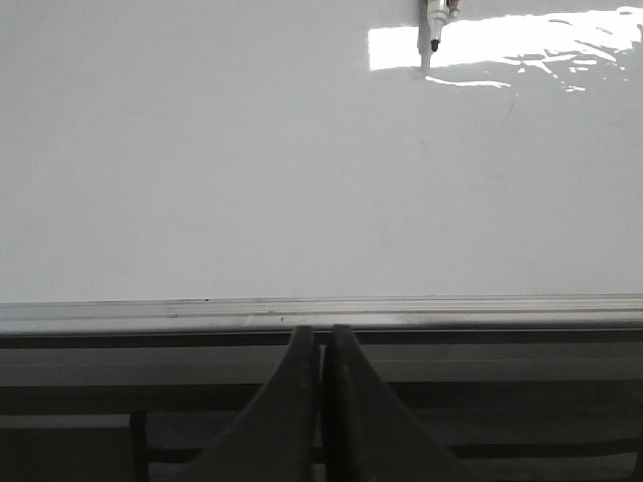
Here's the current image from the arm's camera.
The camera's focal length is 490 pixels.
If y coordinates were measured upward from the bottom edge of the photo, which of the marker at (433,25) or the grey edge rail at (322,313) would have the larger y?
the marker
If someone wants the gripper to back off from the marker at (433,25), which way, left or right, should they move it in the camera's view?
left
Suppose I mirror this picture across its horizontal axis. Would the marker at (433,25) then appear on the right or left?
right
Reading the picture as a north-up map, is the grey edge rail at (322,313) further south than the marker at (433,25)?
yes
